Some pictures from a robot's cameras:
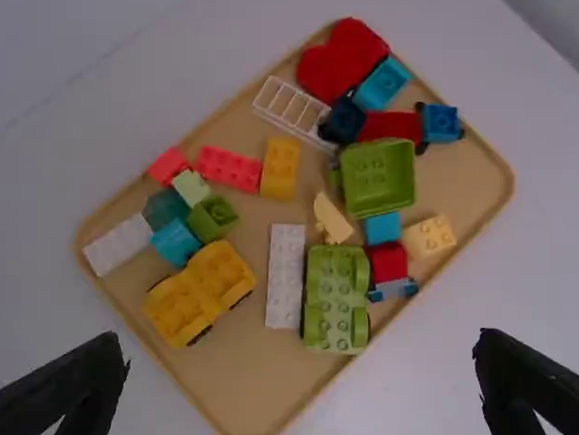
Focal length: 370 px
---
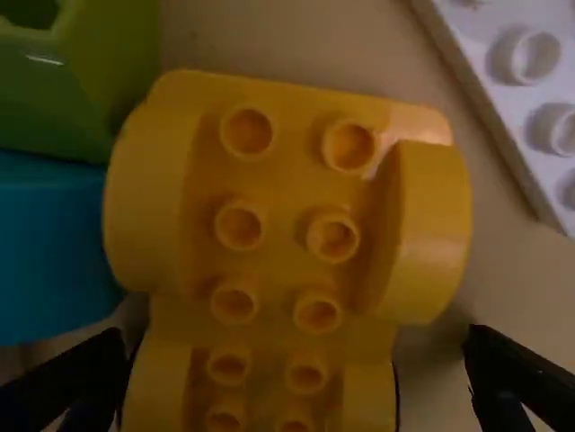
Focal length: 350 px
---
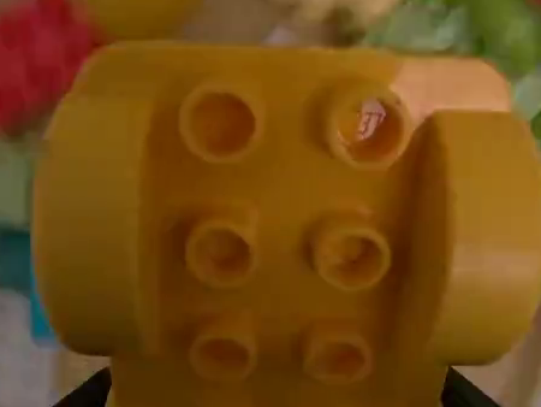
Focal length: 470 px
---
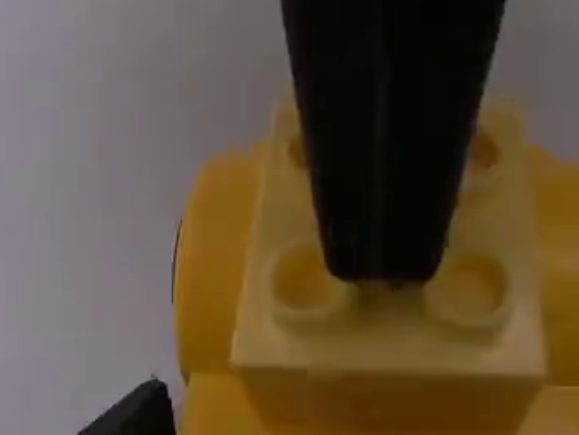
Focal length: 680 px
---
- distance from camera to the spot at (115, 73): 152 mm.
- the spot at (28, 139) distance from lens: 144 mm.
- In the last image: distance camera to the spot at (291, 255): 72 mm.
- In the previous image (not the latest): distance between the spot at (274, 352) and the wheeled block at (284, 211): 20 mm.
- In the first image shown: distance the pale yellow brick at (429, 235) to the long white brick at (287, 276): 141 mm.
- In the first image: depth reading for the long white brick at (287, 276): 344 mm.
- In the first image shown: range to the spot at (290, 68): 393 mm.
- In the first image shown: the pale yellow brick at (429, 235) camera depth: 344 mm.
